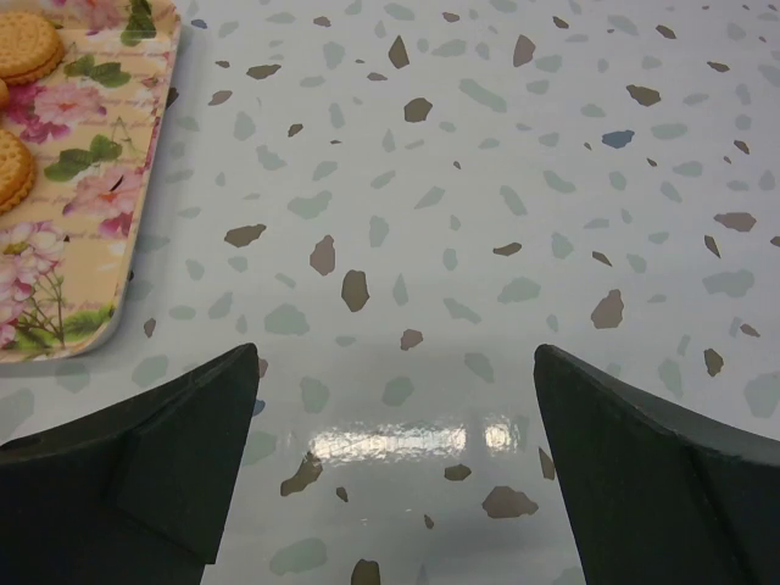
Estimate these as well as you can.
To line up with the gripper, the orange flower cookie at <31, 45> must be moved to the right in this image.
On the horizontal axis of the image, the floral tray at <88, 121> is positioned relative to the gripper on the left.
